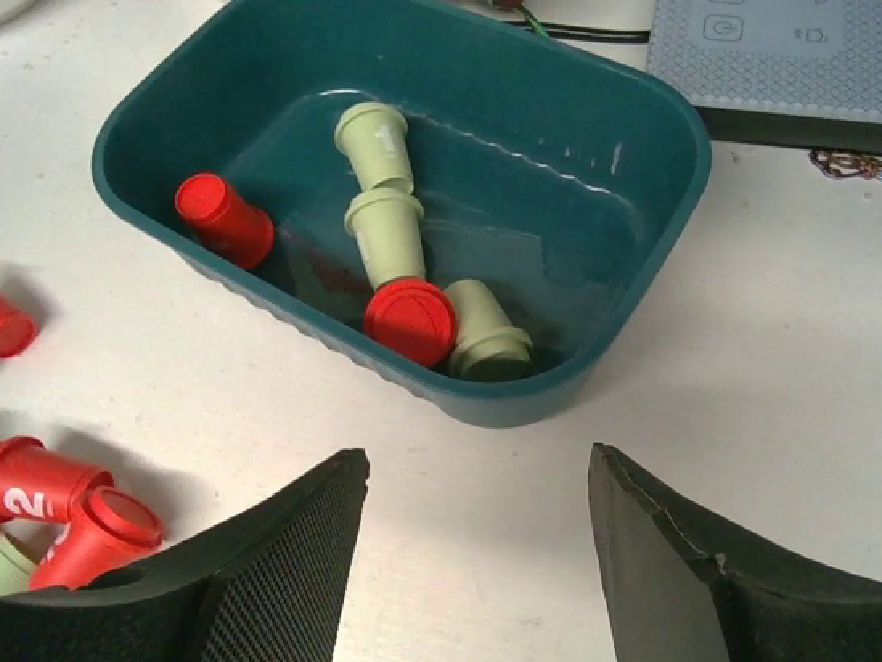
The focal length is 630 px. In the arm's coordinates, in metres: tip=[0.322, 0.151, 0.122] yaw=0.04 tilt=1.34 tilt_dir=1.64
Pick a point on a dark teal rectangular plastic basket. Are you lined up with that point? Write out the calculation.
Dark teal rectangular plastic basket: at (559, 161)
Spot straight below the gripper: (495, 561)
Offset right in the picture ~ 0.036 m
Offset up in the picture ~ 0.190 m
Picture right, in the arm's axes = (cos(yaw), sin(yaw)) = (cos(0.04), sin(0.04)) = (0.999, 0.040)
Picture up, in the arm's axes = (-sin(yaw), cos(yaw)) = (-0.040, 0.999)
Move = offset right * picture right + offset up * picture up = 0.036 * (0.999, 0.040) + 0.190 * (-0.040, 0.999) = (0.028, 0.191) m
Target = tip + move = (0.322, 0.151) + (0.028, 0.191) = (0.350, 0.342) m
Distance to move = sqrt(0.028**2 + 0.191**2) = 0.193 m
Lined up (within 0.02 m)? 0.193 >= 0.02, so no
